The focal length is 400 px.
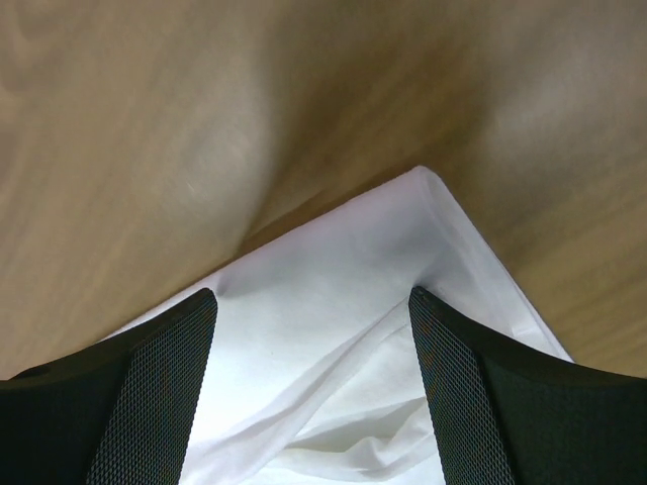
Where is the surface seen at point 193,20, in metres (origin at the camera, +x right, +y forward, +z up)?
(-0.038, 0.111, 0.064)

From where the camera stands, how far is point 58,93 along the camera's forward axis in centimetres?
13.0

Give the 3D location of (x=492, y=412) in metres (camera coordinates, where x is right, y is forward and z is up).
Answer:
(0.032, 0.075, -0.032)

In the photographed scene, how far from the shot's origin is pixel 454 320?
10.7 cm

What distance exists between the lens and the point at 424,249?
0.13m

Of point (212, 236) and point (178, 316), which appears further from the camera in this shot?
point (212, 236)

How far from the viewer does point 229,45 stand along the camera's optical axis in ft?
0.37

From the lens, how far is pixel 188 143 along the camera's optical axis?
0.13 m

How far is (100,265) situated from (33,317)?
2.52 inches

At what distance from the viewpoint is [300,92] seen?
118mm

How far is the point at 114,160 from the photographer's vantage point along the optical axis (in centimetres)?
14.1

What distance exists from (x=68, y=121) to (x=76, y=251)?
0.06 m

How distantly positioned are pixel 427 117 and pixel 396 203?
0.03 metres

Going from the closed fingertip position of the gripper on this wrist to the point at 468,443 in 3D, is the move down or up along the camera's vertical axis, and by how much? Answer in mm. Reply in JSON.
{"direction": "down", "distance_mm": 25}

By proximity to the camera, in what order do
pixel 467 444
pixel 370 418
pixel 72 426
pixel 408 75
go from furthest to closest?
pixel 370 418 > pixel 408 75 > pixel 467 444 > pixel 72 426

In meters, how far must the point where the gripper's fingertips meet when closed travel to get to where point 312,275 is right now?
0.01

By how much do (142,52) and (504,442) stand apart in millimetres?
137

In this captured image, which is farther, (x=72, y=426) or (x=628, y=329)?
(x=628, y=329)

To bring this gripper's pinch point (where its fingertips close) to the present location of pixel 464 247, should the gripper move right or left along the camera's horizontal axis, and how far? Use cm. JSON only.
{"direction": "right", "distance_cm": 5.1}

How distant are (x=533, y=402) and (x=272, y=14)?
4.32 inches

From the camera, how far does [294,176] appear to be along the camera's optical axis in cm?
13.3

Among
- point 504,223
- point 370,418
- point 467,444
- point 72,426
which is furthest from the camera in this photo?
point 370,418

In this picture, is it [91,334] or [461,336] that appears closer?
[461,336]

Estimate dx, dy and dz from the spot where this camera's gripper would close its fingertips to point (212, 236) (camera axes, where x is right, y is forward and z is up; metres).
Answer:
(-0.037, 0.003, 0.023)

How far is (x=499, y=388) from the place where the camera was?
72mm

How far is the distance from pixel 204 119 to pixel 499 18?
8.9 cm

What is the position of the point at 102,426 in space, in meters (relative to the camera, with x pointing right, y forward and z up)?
(-0.043, 0.075, -0.035)
